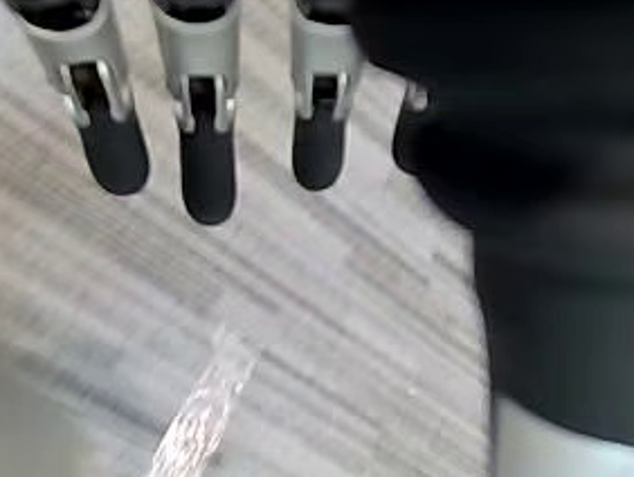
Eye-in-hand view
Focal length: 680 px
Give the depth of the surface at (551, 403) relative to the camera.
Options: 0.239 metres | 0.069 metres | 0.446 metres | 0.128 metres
0.069 metres
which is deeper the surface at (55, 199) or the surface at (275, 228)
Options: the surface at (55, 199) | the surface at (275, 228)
the surface at (275, 228)
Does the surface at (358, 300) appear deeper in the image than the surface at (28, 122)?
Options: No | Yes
Yes
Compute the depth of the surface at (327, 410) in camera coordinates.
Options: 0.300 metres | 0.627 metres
0.627 metres
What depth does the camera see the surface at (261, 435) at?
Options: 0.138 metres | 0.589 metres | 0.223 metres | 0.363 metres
0.589 metres
